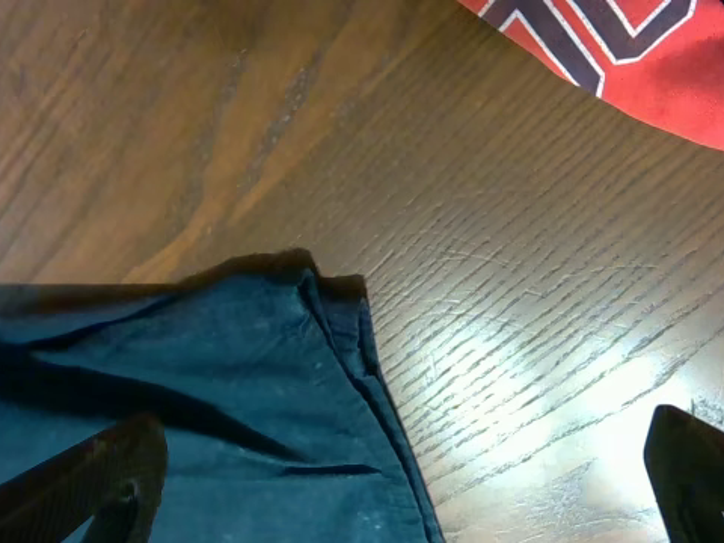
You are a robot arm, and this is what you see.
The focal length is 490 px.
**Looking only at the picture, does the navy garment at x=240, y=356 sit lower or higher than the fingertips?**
The navy garment at x=240, y=356 is higher in the picture.

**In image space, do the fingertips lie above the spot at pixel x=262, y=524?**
Yes.

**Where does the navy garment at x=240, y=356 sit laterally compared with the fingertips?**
For the fingers to line up with the navy garment at x=240, y=356, the hand should shift 74 mm to the left.

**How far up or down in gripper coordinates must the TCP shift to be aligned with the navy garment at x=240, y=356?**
The up/down move of the end effector in its own frame that lines it up with the navy garment at x=240, y=356 is 57 mm down.

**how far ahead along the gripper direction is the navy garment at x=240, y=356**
Measured along the approach axis, the fingertips are short of the navy garment at x=240, y=356 by 113 mm.

